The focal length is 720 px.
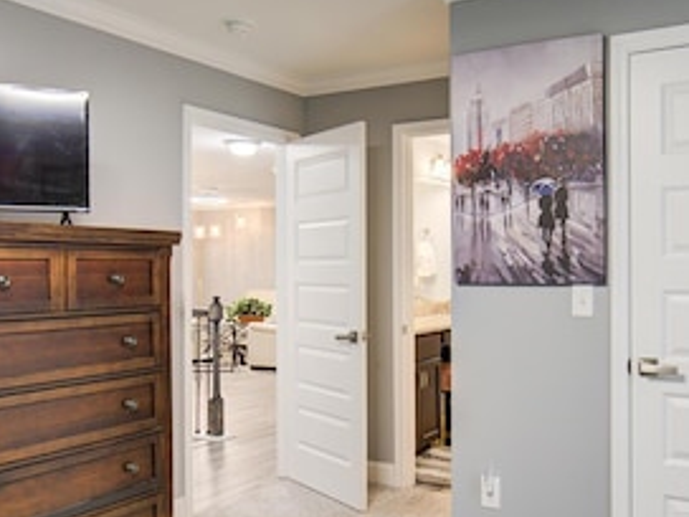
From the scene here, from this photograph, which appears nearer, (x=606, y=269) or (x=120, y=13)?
(x=606, y=269)

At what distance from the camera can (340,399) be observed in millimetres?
4081

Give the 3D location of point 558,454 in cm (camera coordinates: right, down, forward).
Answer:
(86, 78, 277)

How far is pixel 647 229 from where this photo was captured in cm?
255

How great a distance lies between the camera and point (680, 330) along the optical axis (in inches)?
98.2

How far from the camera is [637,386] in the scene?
2.58 metres

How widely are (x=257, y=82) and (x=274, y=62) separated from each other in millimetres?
204

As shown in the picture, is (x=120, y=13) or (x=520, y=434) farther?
(x=120, y=13)

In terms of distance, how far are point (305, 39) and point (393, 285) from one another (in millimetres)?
1520

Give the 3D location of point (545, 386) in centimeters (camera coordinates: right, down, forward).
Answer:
(82, 51, 281)

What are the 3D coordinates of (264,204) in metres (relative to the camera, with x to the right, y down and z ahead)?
(-1.24, -0.90, 11.91)

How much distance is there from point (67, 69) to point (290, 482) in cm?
268

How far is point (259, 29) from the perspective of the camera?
369cm

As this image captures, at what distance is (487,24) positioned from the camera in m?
2.92

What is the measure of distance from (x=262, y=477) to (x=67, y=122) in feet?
8.56

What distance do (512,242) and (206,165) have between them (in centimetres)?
626

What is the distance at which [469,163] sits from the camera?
294 centimetres

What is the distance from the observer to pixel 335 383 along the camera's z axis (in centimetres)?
413

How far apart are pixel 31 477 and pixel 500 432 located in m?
1.75

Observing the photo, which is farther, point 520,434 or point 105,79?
point 105,79

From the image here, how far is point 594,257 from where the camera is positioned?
2650 millimetres
